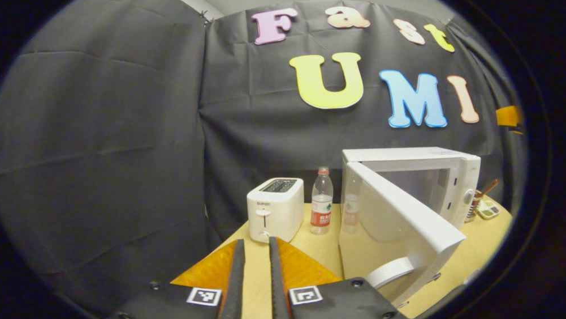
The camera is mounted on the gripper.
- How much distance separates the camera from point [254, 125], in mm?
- about 806mm
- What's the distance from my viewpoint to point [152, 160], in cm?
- about 56.4cm
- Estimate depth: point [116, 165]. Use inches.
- about 16.4in
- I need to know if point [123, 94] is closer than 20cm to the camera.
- no
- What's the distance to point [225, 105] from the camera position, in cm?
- about 80.9cm
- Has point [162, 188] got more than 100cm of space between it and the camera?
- no
